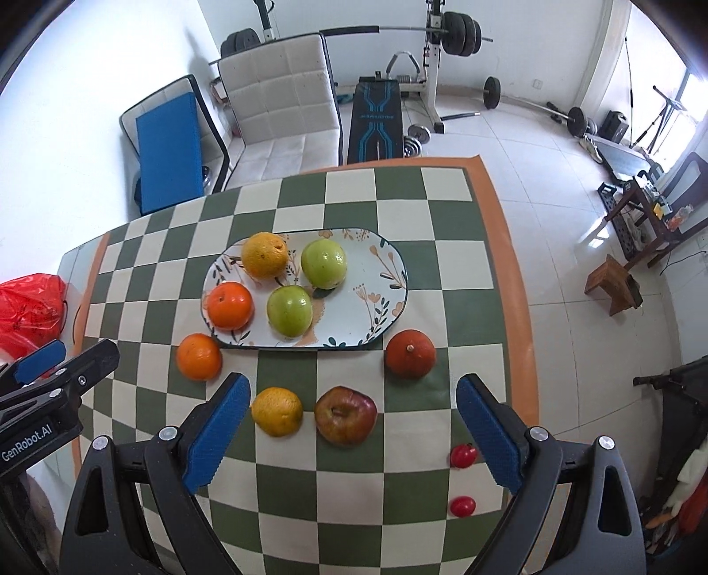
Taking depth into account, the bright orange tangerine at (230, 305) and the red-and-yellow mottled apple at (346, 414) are 7in apart.
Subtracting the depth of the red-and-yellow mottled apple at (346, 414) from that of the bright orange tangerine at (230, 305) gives 2in.
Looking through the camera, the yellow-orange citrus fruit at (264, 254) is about 12in away.
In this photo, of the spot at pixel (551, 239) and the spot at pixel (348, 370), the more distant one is the spot at pixel (551, 239).
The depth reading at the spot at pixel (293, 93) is 29in.
